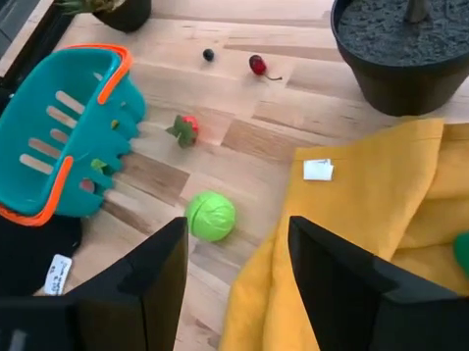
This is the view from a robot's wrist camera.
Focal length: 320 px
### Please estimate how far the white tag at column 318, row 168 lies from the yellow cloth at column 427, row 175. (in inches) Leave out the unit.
3.4

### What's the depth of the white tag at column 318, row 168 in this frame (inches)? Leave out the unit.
11.7

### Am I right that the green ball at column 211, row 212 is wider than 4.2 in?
no

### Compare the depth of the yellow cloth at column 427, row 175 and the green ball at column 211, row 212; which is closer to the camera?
yellow cloth

